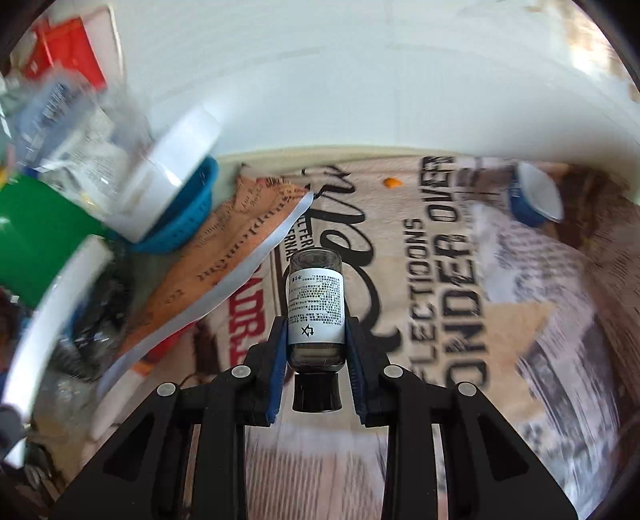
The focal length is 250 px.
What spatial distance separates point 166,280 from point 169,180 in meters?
0.111

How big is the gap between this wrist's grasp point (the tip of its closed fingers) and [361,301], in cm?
8.6

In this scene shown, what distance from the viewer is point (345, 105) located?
0.243m

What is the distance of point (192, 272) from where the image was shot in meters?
0.248

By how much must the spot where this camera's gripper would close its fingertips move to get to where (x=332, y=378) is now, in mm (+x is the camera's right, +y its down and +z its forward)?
(7, 14, -29)

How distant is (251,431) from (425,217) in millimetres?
265

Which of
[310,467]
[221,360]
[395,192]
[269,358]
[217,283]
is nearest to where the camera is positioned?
[269,358]

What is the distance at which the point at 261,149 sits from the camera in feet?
1.033

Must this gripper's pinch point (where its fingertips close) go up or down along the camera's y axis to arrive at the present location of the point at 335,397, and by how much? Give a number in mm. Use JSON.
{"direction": "down", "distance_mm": 23}

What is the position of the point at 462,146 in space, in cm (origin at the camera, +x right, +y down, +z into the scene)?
(18.5, -14.7, 23.8)

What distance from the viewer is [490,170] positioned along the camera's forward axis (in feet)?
0.767

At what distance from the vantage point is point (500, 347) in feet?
0.504

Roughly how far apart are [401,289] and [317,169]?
0.618ft

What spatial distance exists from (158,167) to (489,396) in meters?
0.342

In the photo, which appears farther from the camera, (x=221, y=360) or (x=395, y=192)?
(x=395, y=192)

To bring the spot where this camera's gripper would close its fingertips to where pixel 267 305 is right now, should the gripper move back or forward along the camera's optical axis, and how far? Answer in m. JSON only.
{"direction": "forward", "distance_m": 0.091}

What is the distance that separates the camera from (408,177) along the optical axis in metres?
0.281

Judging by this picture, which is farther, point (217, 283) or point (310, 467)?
point (217, 283)

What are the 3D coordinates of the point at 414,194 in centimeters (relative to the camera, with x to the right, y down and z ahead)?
(12.0, -8.3, 26.6)

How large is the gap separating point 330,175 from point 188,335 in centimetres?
25.1

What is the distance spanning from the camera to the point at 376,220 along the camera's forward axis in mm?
253

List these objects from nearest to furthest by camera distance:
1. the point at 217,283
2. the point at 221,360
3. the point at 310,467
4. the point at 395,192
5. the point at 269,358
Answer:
1. the point at 269,358
2. the point at 310,467
3. the point at 221,360
4. the point at 217,283
5. the point at 395,192

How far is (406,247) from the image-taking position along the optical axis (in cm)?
22.7

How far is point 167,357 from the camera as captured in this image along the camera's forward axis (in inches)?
8.07

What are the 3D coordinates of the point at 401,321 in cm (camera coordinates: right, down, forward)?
(7.2, 4.7, 18.8)

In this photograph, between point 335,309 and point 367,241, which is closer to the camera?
point 335,309

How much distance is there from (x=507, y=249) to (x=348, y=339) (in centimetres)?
22.1
